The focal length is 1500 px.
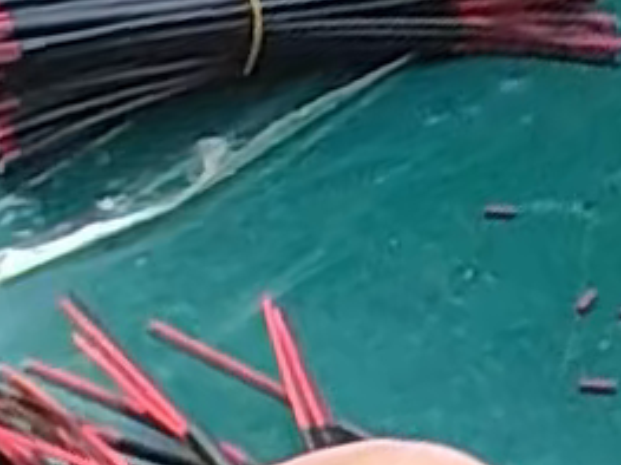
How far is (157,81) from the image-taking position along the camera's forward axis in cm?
43.0

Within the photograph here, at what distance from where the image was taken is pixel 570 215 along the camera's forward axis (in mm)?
389

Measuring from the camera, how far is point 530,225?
0.385 metres

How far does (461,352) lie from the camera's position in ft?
1.143

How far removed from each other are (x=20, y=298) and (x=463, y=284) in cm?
11.0

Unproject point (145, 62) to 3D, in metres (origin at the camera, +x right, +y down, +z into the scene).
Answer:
(-0.047, -0.049, 0.426)

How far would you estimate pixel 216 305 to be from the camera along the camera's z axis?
36.4 centimetres

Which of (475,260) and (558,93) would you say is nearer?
(475,260)

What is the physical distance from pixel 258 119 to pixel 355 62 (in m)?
0.038

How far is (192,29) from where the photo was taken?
1.413 feet

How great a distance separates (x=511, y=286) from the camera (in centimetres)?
36.5

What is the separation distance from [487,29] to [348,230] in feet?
0.330

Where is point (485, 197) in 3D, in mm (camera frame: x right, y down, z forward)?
(46, -9, 400)

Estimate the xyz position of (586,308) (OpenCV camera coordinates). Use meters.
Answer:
(0.065, 0.018, 0.355)

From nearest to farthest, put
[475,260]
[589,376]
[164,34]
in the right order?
[589,376] → [475,260] → [164,34]

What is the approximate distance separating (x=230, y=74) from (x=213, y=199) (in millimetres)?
52

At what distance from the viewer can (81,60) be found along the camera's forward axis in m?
0.418

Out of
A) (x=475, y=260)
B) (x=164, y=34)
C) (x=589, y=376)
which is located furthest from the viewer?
(x=164, y=34)

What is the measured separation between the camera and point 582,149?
0.411 meters

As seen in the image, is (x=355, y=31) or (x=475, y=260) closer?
(x=475, y=260)

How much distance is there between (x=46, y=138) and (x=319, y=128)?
7.8 centimetres

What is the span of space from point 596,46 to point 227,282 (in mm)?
147

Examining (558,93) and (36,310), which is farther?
(558,93)
